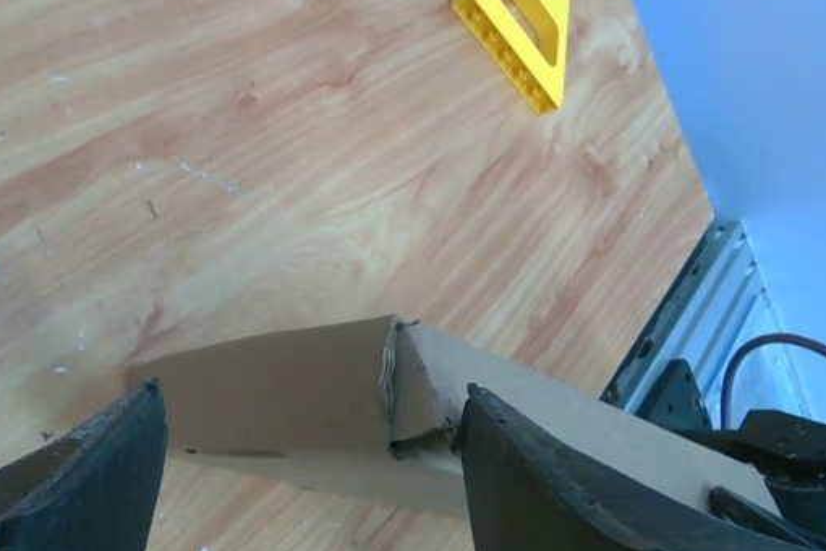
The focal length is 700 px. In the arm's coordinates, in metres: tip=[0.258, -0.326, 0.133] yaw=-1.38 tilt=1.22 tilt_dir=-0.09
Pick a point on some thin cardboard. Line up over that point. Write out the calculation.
Thin cardboard: pixel (318, 407)
Where the gripper would land: (100, 429)
Error right in the image ~ 0.018 m
Error up in the image ~ 0.002 m
Image right, in the arm's axes = (cos(yaw), sin(yaw)) = (cos(-1.38), sin(-1.38)) = (0.190, -0.982)
Image up, in the arm's axes = (-sin(yaw), cos(yaw)) = (0.982, 0.190)
Move = error right * image right + error up * image up = 0.018 * (0.190, -0.982) + 0.002 * (0.982, 0.190) = (0.005, -0.017) m
New position = tip + move = (0.258, -0.326) + (0.005, -0.017) = (0.263, -0.343) m
Distance to move = sqrt(0.005**2 + (-0.017)**2) = 0.018 m
Already lined up (within 0.02 m)? 0.018 < 0.02, so yes
